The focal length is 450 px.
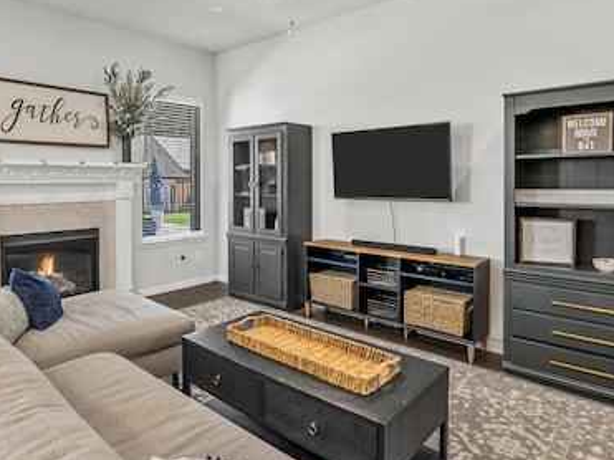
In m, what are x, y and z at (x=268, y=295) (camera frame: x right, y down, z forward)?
(-0.42, 0.65, 4.71)

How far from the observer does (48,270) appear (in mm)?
4019

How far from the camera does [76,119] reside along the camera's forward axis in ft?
13.5

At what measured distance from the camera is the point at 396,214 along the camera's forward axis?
4.26 metres

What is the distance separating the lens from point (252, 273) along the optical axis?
4.82 m

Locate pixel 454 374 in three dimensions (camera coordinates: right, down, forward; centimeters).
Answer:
(96, 96, 334)

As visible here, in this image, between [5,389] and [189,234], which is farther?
[189,234]

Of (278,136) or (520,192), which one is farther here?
(278,136)

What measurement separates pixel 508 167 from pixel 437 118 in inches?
37.2

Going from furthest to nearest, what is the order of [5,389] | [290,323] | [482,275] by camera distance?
[482,275]
[290,323]
[5,389]

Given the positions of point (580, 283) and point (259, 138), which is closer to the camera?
point (580, 283)

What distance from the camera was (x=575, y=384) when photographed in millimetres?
3094

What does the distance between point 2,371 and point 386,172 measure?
11.2ft

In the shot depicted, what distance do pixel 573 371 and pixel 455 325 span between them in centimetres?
74

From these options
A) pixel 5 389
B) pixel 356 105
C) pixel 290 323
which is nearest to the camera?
pixel 5 389

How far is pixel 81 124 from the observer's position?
13.6 feet

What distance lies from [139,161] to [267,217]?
1.55m

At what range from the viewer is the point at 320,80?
4.64 m

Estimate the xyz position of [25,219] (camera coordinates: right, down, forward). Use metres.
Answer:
(-2.52, -0.10, 3.77)

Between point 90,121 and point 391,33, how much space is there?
301 centimetres

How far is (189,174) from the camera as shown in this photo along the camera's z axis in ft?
17.8

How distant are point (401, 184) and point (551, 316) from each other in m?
1.44

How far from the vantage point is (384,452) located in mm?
1764
